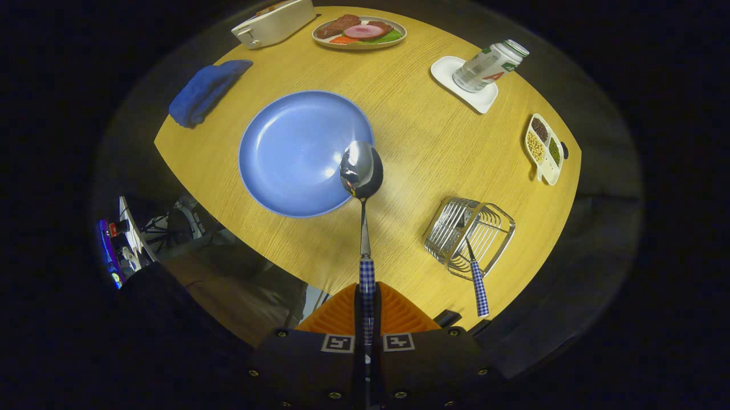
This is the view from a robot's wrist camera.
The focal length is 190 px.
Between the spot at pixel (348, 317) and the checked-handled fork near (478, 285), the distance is 17.3cm.
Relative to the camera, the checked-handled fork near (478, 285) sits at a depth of 18.2cm.
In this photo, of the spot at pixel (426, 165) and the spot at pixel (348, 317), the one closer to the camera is the spot at pixel (348, 317).
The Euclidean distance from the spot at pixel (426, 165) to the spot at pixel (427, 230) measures 11.6cm.
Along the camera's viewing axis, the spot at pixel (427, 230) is 28.7cm out.
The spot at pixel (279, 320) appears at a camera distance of 27.3cm.
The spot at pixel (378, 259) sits 29.0cm from the camera.
